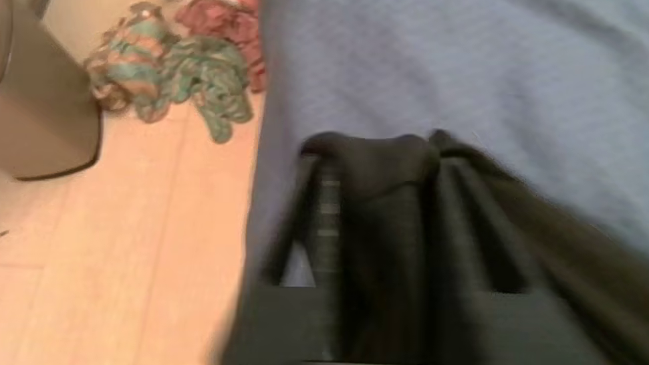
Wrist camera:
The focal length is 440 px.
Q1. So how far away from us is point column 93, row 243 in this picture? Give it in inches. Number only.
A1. 34.4

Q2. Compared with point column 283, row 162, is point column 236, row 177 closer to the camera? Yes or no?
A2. No

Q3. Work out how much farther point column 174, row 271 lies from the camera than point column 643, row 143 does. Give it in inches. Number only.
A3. 25.0

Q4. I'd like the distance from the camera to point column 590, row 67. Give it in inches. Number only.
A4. 8.9

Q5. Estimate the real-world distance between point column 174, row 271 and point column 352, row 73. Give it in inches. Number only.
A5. 28.3

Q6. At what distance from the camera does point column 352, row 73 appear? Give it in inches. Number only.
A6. 9.2

